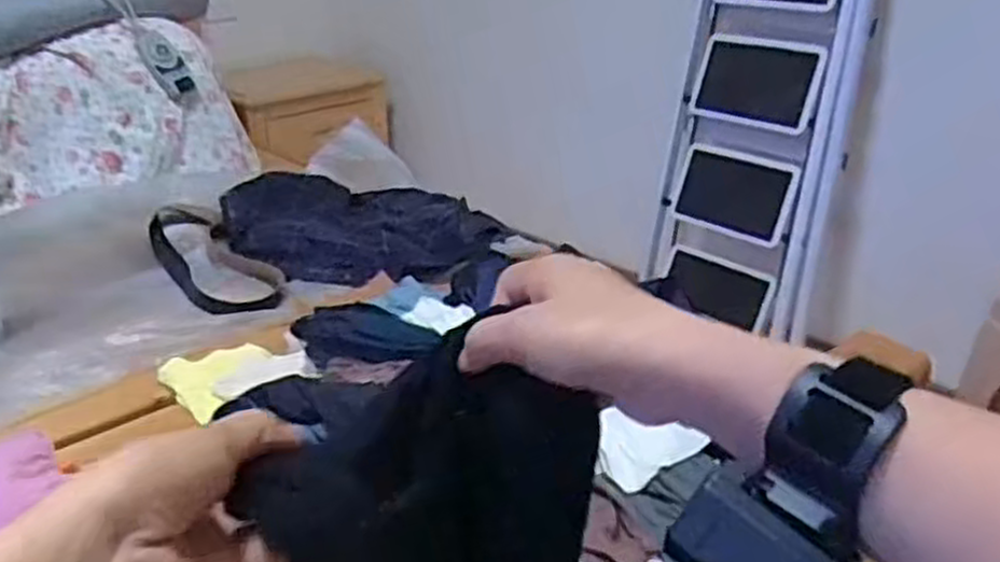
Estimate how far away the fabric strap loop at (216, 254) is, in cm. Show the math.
Edges: (159, 208), (271, 309)
Physical size ~ 25.7 cm
Size in the image = sqrt((271 - 159)**2 + (309 - 208)**2) = 151 px
Focal length ~ 850 px
Distance from the camera = focal length * physical size / size in the image = 850 * 25.7 / 151 = 144.7 cm
